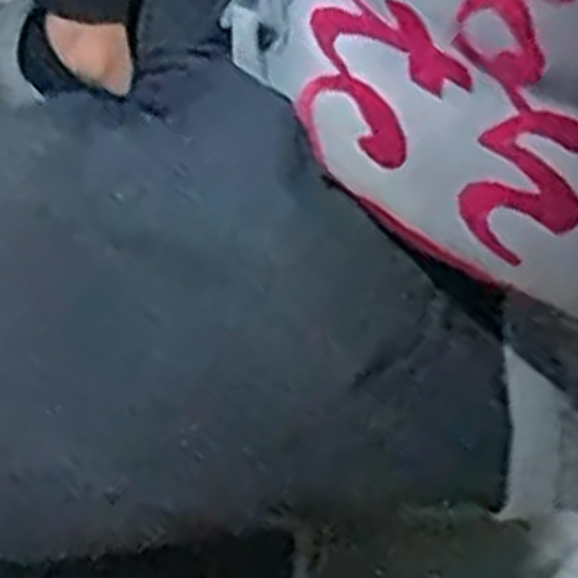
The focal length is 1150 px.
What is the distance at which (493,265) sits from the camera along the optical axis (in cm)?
33.9

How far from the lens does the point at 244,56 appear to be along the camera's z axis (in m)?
0.463

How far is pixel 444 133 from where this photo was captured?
1.208 ft

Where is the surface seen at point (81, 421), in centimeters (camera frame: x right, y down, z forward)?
(-7.1, 4.5, 38.5)

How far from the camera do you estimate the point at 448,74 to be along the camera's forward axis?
0.381 m

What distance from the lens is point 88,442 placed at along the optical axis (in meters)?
0.384

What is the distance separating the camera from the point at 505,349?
1.350ft

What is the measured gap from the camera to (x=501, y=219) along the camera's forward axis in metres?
0.332

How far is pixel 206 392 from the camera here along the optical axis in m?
0.397

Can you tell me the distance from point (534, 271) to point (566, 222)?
1.9 centimetres

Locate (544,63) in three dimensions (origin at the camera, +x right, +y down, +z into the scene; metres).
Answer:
(0.068, -0.061, 0.326)

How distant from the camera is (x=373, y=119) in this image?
39.1 centimetres

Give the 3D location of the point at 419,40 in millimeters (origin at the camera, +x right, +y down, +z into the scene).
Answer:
(42, -81, 390)
